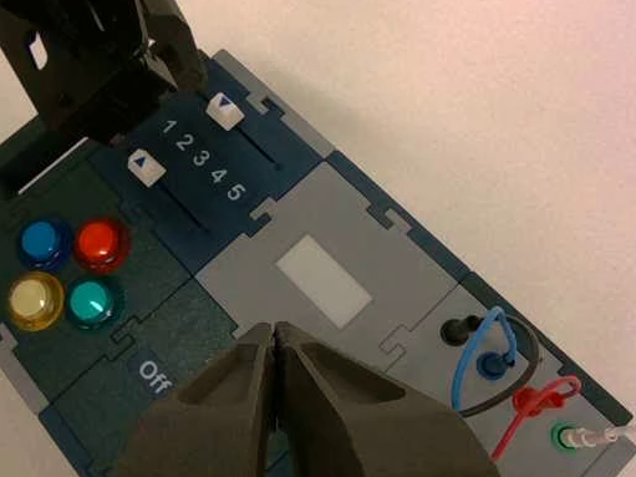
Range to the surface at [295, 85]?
Looks like 0.422 m.
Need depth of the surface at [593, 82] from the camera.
Maybe 0.433 m.
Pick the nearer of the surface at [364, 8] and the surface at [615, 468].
That would be the surface at [615, 468].
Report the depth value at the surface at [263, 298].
Somewhere near 0.280 m.
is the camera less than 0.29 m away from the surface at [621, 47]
no
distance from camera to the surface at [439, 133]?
Its depth is about 0.414 m.
